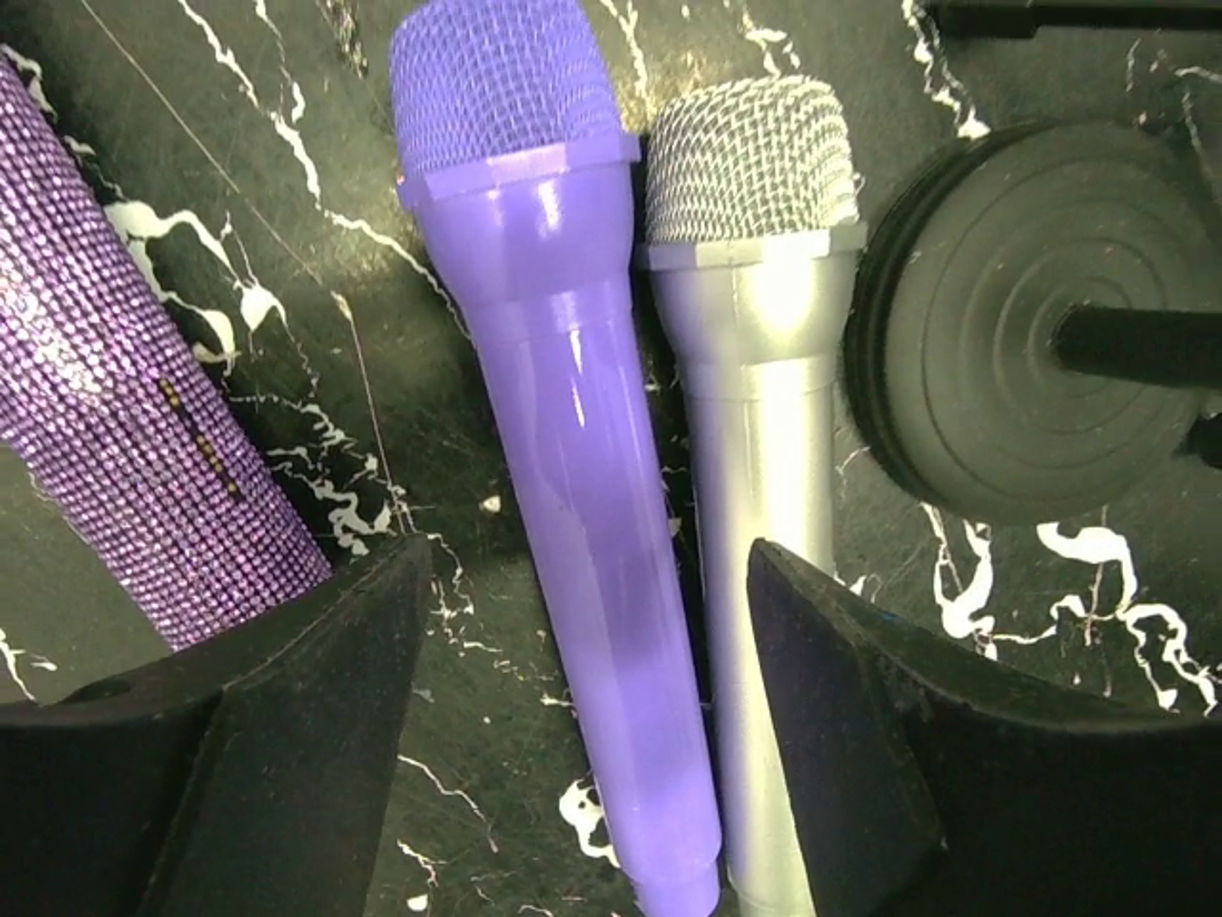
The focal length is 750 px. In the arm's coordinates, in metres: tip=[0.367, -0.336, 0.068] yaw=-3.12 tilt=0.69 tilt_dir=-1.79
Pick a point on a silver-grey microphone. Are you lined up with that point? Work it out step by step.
Silver-grey microphone: at (764, 440)
Spot straight below the gripper: (573, 529)
Offset right in the picture: about 0.042 m
Offset up in the picture: about 0.020 m
Picture right, in the arm's axes = (cos(yaw), sin(yaw)) = (cos(-3.12), sin(-3.12)) = (-1.000, -0.022)
Picture up, in the arm's axes = (-sin(yaw), cos(yaw)) = (0.022, -1.000)
Move = offset right * picture right + offset up * picture up = 0.042 * (-1.000, -0.022) + 0.020 * (0.022, -1.000) = (-0.042, -0.021) m
New position = tip + move = (0.367, -0.336) + (-0.042, -0.021) = (0.325, -0.357) m
Distance to move = sqrt((-0.042)^2 + (-0.021)^2) = 0.047 m
Lined up (within 0.02 m)? 0.047 >= 0.02, so no
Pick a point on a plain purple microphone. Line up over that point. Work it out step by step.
Plain purple microphone: at (573, 440)
Spot straight below the gripper: (573, 529)
Offset right in the picture: about 0.000 m
Offset up in the picture: about 0.021 m
Picture right, in the arm's axes = (cos(yaw), sin(yaw)) = (cos(-3.12), sin(-3.12)) = (-1.000, -0.022)
Picture up, in the arm's axes = (-sin(yaw), cos(yaw)) = (0.022, -1.000)
Move = offset right * picture right + offset up * picture up = 0.000 * (-1.000, -0.022) + 0.021 * (0.022, -1.000) = (0.000, -0.021) m
New position = tip + move = (0.367, -0.336) + (0.000, -0.021) = (0.367, -0.357) m
Distance to move = sqrt(0.000^2 + (-0.021)^2) = 0.021 m
Lined up before moving (within 0.02 m)? 0.021 >= 0.02, so no
